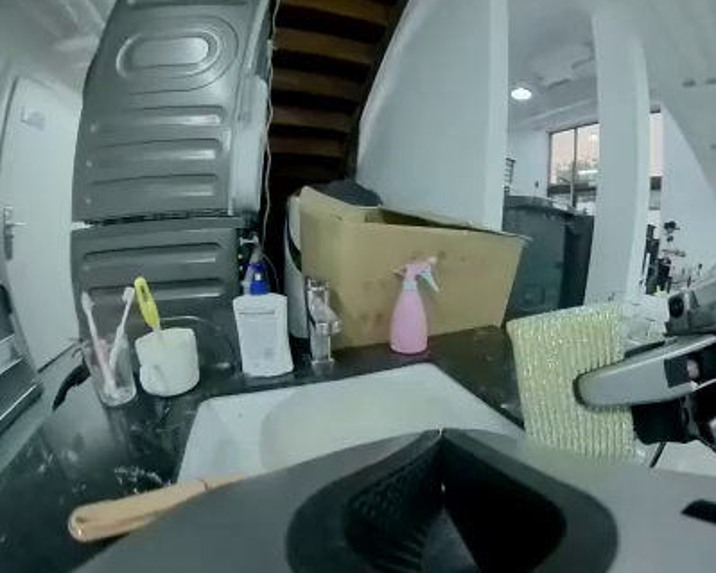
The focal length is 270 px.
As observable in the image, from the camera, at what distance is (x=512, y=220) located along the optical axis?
109.2 centimetres

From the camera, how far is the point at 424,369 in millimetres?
525

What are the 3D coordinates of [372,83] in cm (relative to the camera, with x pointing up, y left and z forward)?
(144.2, -3.1, 172.1)

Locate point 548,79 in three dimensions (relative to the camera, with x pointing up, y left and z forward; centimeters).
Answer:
(347.4, -281.5, 309.6)

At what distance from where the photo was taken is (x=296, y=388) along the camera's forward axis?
0.482 meters

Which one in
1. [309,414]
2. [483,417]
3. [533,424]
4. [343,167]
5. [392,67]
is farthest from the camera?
[343,167]

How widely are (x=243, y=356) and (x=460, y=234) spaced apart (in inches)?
20.77

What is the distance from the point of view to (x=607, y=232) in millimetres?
1053

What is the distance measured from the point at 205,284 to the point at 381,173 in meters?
1.529

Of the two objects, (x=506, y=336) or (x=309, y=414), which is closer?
(x=309, y=414)

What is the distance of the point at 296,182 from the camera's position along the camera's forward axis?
2.433m

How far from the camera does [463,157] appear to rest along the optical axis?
3.272 feet

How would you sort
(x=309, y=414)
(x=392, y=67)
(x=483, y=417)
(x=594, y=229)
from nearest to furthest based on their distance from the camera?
(x=483, y=417), (x=309, y=414), (x=594, y=229), (x=392, y=67)

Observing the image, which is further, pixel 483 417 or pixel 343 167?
pixel 343 167

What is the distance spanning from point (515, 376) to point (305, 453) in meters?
0.391

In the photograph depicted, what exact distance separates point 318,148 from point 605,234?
7.179 ft

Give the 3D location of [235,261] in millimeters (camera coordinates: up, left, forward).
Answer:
(70, 341, 764)

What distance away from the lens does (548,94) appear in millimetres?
3461

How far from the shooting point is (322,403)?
45.1 centimetres

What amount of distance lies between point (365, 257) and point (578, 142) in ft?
19.454

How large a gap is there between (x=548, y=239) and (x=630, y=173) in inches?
23.42

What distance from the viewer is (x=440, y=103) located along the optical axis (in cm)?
113.7
